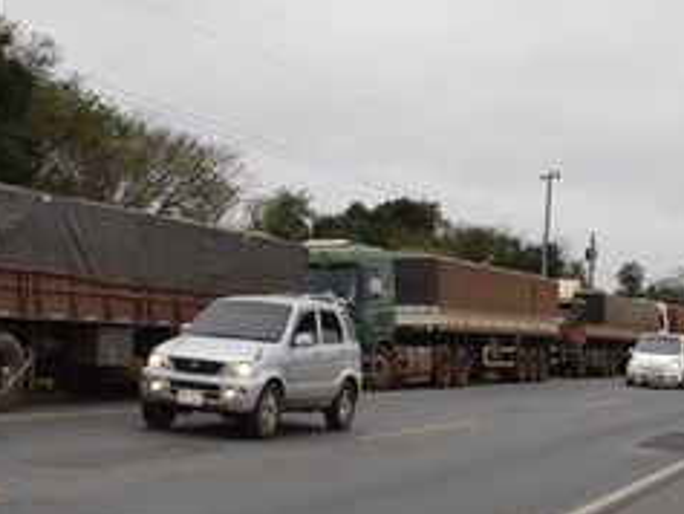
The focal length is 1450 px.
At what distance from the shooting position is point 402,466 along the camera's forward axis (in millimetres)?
16281

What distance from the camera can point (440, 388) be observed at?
38698mm

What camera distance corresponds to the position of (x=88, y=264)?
22.3 m

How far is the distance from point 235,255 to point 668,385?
2198cm

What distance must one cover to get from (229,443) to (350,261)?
17.9m

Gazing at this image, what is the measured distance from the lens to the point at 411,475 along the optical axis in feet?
50.9

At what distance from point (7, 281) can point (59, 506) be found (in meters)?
9.44

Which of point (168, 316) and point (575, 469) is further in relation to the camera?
point (168, 316)

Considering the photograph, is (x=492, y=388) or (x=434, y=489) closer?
(x=434, y=489)

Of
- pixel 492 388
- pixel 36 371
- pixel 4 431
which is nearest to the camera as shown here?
pixel 4 431

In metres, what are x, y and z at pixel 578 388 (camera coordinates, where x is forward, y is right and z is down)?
(42.55, 6.64, 3.70)

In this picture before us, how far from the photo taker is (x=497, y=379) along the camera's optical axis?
48090mm

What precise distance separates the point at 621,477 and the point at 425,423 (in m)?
6.25

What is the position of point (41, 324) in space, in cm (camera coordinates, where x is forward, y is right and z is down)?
(2157, -452, 104)

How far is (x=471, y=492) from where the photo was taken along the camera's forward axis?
14.6 meters

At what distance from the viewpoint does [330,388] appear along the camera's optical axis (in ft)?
63.3

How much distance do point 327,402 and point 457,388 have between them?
1967cm

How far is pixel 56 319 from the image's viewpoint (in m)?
21.2

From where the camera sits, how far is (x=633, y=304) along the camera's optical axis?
208 ft

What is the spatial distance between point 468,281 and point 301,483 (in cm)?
2832

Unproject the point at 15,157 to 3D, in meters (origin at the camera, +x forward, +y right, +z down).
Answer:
(49.63, -11.38, -3.46)

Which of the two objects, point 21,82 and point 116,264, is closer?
point 116,264

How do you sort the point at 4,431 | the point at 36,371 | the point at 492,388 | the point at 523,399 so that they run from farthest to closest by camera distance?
the point at 492,388
the point at 523,399
the point at 36,371
the point at 4,431
